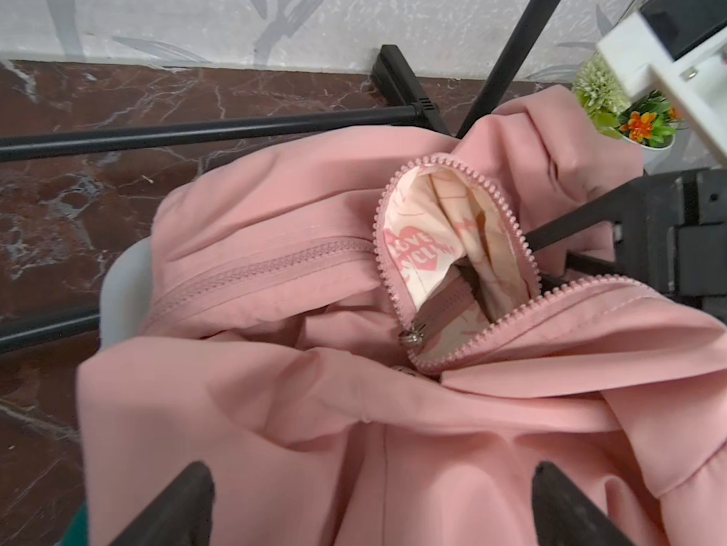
distance camera to the open zip at 515,227: 19.2 cm
Vertical end effector aim correction toward the open zip at 515,227 (wrist cam): Up
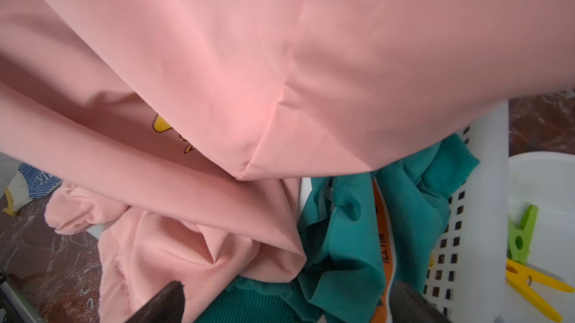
distance camera to the teal jacket at 349,239: 11.8 cm
Vertical end effector aim correction toward the basket at 481,178 (wrist cam): Up
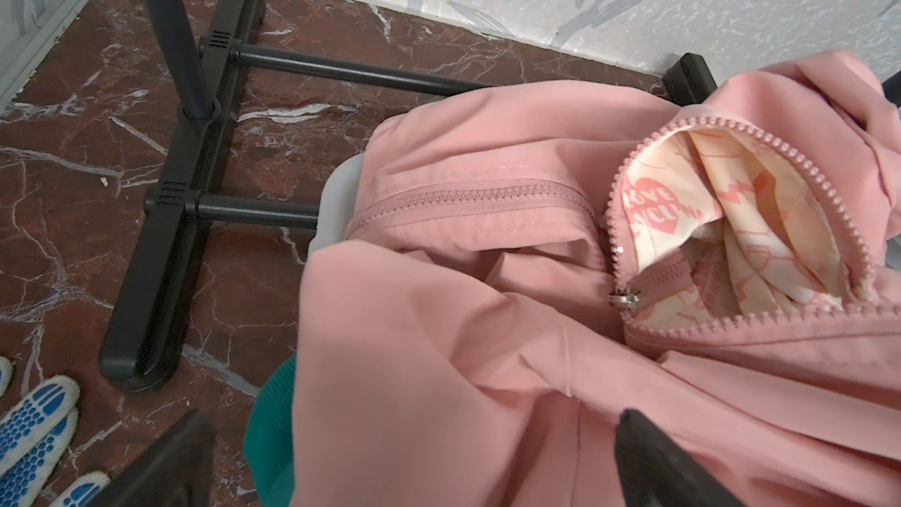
distance camera to the white container at 339,189: 24.0 cm
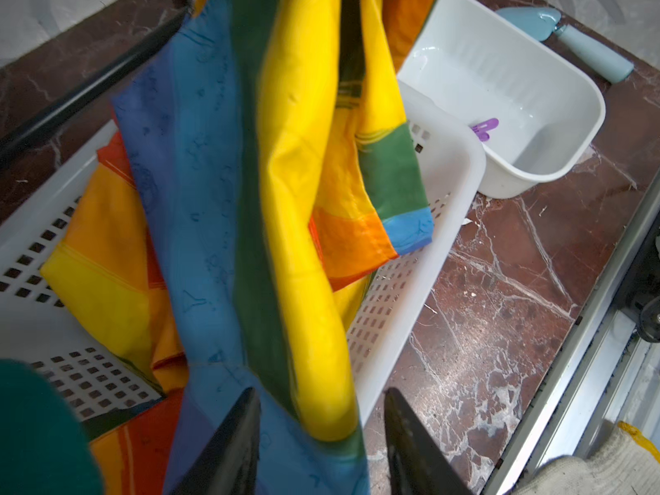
distance camera to the white basket at 445,162: 24.7 cm
